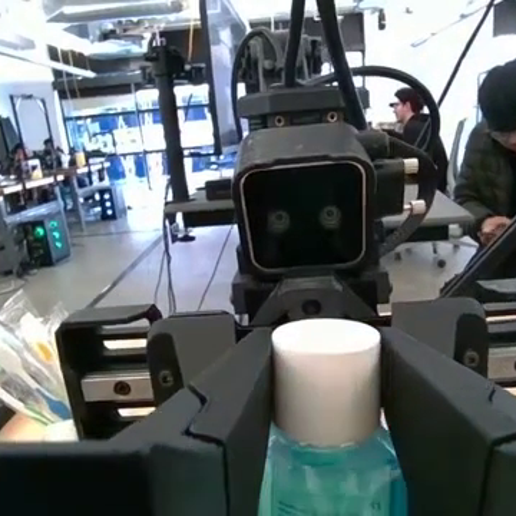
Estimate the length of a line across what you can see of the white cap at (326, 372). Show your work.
Real span ≈ 2.7 cm
Endpoints: (326, 318), (326, 446)
Apparent span = 446 - 318 = 128 px
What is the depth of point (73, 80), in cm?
512.1
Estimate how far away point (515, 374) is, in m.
0.159
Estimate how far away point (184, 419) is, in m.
0.064
